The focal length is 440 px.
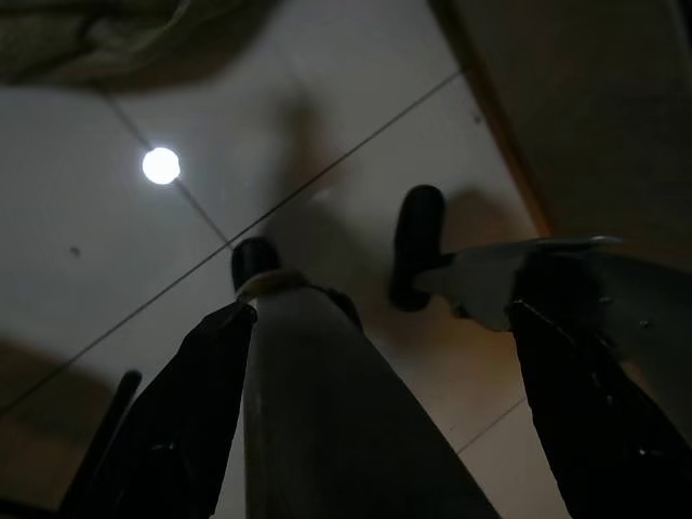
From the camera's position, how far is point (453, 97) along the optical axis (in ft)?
2.002

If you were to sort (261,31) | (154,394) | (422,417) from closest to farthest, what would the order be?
1. (154,394)
2. (422,417)
3. (261,31)

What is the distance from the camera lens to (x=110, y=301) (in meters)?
0.560

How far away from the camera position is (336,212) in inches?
23.95

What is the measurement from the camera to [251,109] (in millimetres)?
543

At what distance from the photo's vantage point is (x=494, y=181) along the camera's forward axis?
65.8 cm

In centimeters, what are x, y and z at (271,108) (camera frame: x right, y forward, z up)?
(-9.7, 55.0, 18.7)

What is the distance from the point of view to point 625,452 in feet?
0.225

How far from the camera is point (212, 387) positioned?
8.3 centimetres

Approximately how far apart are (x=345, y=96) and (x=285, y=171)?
0.403 ft

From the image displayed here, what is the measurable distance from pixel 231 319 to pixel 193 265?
0.508 meters

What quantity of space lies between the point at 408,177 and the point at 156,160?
1.077 ft

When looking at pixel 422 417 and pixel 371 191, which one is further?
pixel 371 191

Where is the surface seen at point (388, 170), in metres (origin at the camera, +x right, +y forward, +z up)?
(0.054, 0.612, 0.122)

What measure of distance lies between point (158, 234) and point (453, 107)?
42.9 cm

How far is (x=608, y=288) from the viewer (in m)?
0.267

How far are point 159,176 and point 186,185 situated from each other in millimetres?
33

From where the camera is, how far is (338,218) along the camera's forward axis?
611 mm

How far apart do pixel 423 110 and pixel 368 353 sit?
0.506m

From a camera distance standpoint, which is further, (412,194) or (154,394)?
(412,194)

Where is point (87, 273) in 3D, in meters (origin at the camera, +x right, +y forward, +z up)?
(-0.323, 0.541, -0.018)

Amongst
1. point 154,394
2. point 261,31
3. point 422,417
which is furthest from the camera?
point 261,31
